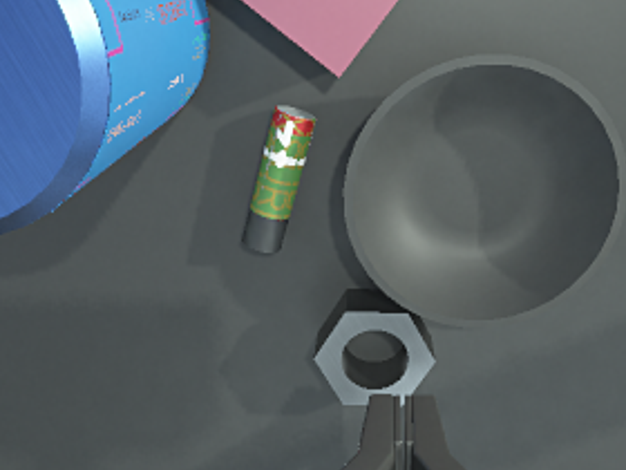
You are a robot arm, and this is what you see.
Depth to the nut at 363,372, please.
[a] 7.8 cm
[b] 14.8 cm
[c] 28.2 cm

[c] 28.2 cm

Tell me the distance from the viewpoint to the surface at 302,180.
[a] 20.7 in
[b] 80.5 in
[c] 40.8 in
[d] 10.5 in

[d] 10.5 in

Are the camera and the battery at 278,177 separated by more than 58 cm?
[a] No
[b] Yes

[a] No

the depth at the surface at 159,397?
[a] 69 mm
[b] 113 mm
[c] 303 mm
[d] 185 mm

[c] 303 mm

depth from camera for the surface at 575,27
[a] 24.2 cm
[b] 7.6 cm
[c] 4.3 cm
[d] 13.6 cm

[a] 24.2 cm

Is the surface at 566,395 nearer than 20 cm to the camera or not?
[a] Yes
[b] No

[b] No

